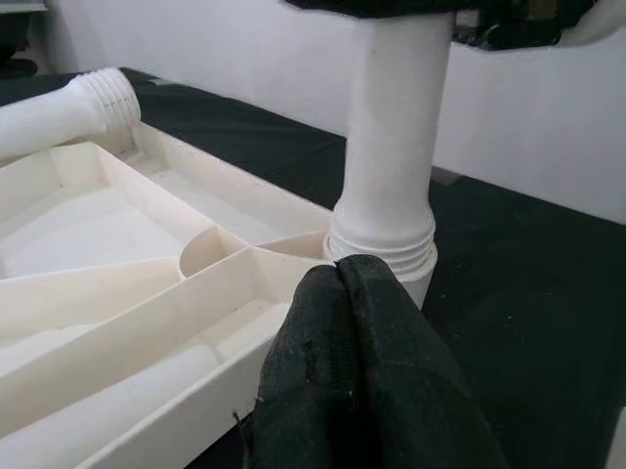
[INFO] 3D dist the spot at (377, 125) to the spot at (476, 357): 12.4 centimeters
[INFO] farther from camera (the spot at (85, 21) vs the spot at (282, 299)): the spot at (85, 21)
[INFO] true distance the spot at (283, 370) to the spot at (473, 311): 18.3 centimeters
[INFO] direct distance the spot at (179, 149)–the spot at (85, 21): 68.1 centimeters
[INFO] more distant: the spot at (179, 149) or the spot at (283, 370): the spot at (179, 149)
